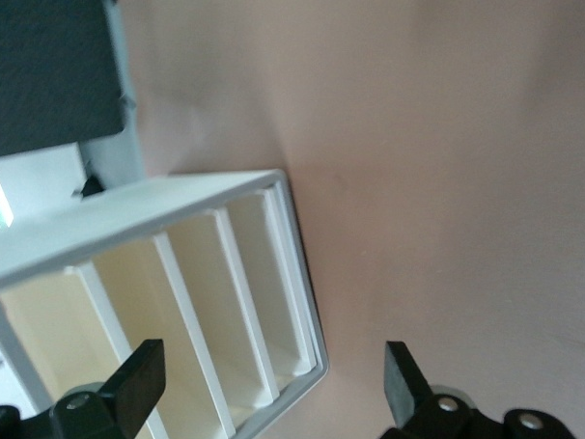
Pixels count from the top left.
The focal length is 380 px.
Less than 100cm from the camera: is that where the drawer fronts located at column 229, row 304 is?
Yes
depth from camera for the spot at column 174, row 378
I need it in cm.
The spot at column 174, row 378 sits 40.0cm from the camera.
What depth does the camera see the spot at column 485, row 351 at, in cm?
The spot at column 485, row 351 sits 31.4cm from the camera.
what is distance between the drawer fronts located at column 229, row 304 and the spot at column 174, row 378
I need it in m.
distance from the drawer fronts located at column 229, row 304 to the spot at column 174, row 378 is roughly 0.096m
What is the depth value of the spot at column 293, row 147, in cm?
Looking through the camera, the spot at column 293, row 147 is about 40.4cm away.
